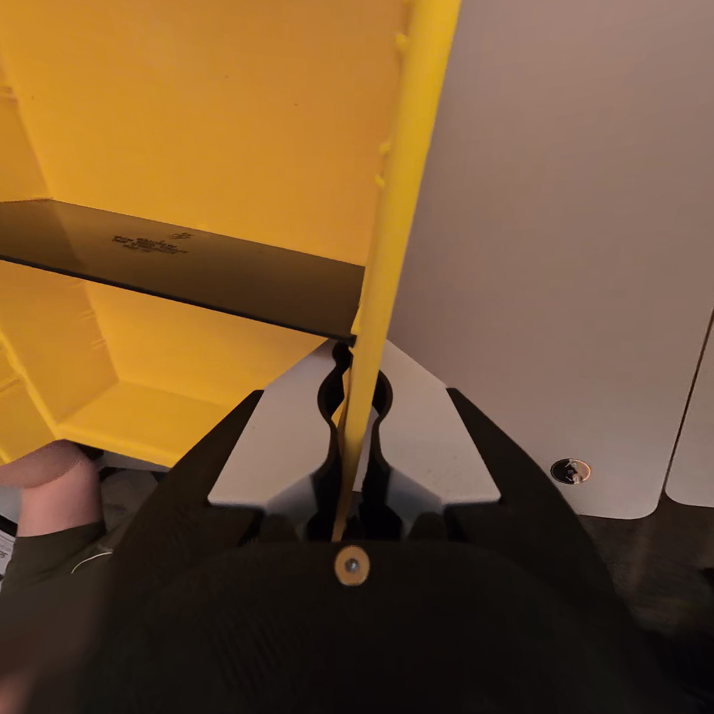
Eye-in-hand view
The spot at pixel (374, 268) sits 7.4 centimeters from the camera.
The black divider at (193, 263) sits 12.2 centimeters from the camera.
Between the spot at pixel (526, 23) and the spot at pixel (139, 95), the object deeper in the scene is the spot at pixel (526, 23).
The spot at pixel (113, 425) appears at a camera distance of 19.9 centimeters.
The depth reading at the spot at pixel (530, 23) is 18.3 centimeters.
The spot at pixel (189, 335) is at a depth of 19.5 centimeters.
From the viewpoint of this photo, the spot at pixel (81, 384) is 20.3 centimeters away.
